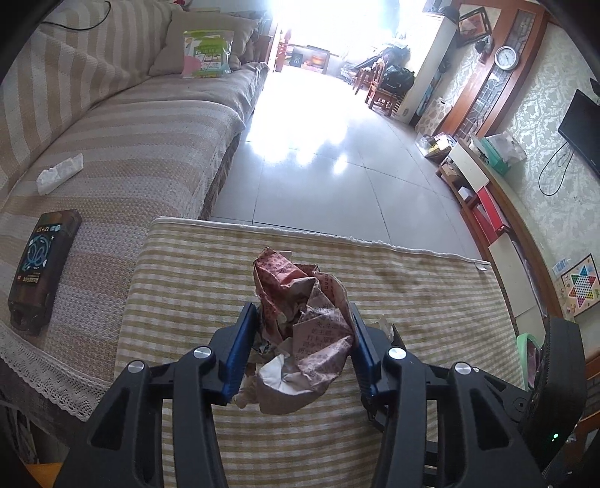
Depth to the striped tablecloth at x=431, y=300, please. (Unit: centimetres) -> 24.4 cm
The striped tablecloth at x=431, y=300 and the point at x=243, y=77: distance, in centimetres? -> 105.8 cm
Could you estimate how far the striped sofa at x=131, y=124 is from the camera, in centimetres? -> 40.2 cm
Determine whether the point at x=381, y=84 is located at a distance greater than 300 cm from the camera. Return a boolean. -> false
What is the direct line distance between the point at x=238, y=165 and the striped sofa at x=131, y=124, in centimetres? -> 61.2 cm
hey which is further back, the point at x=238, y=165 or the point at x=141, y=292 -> the point at x=238, y=165
